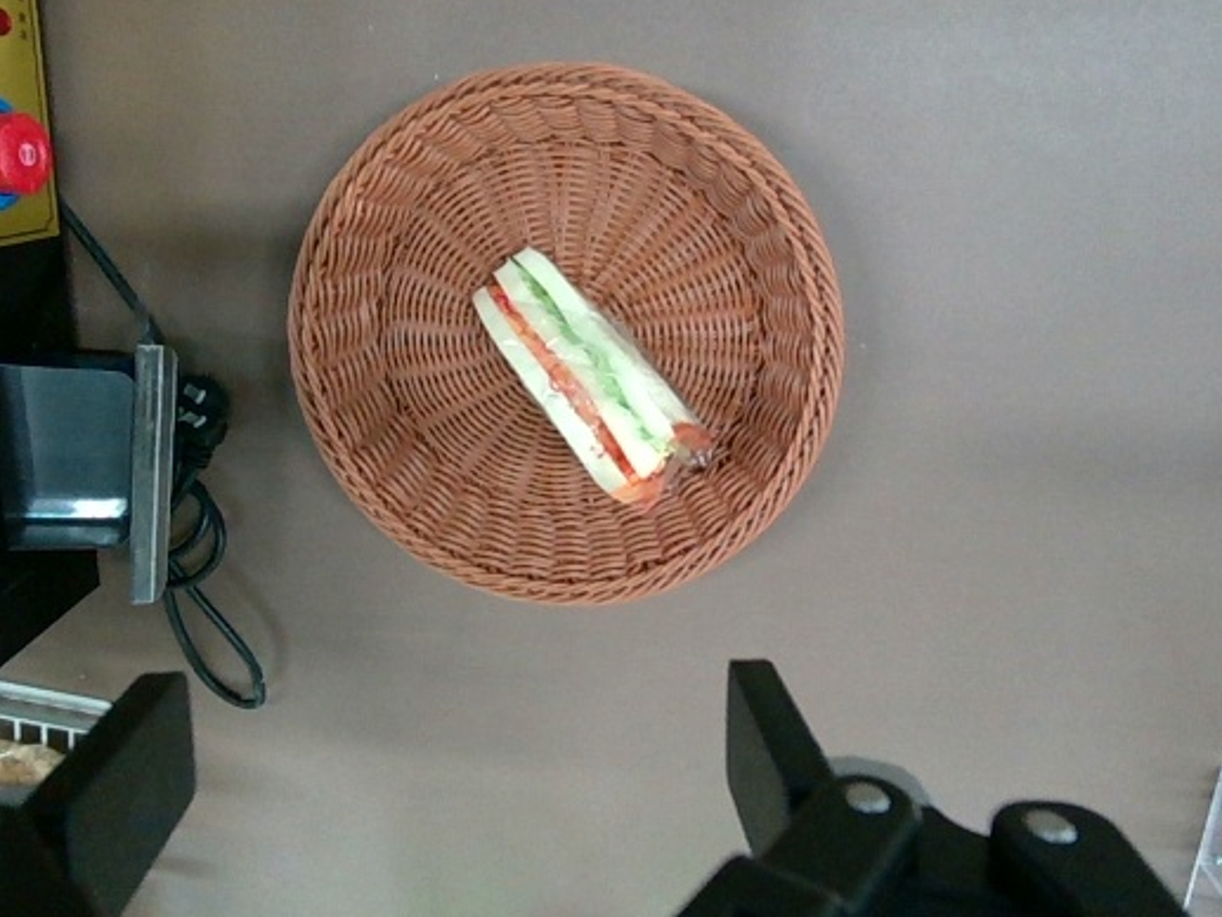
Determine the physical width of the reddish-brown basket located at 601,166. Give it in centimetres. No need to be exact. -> Roughly 29 centimetres.
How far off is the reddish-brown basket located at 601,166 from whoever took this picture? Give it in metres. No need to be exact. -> Somewhere near 0.50 metres.
